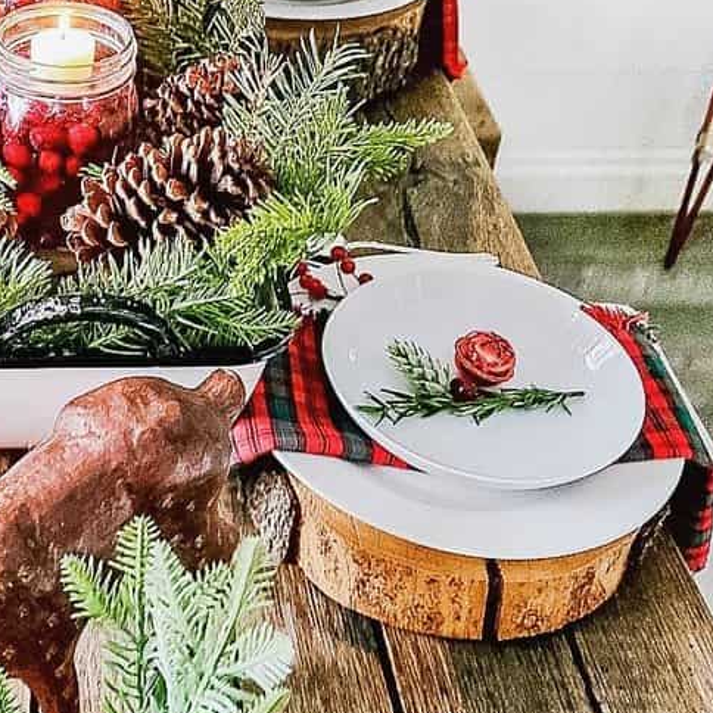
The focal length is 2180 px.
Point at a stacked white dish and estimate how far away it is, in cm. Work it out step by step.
Position in the image: (503, 451)
Opposite edges: (326, 327), (653, 513)
Span in pixels = √((653 − 326)² + (513 − 327)²) = 376 px
True span ≈ 26.3 cm
Depth = focal length × true span ÷ span in pixels = 2180 × 26.3 ÷ 376 = 152.5 cm
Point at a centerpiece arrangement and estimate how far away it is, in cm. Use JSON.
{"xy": [37, 86], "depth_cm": 148.1}
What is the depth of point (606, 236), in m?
3.275
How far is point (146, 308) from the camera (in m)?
1.434
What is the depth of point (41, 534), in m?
1.244
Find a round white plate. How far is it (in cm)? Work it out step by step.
Position in the image: (494, 507)
Opposite edges: (279, 457), (656, 513)
Span in pixels = √((656 − 279)² + (513 − 457)²) = 381 px
True span ≈ 26.0 cm
Depth = focal length × true span ÷ span in pixels = 2180 × 26.0 ÷ 381 = 148.8 cm
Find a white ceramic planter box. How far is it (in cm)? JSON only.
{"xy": [30, 397], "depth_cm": 149.6}
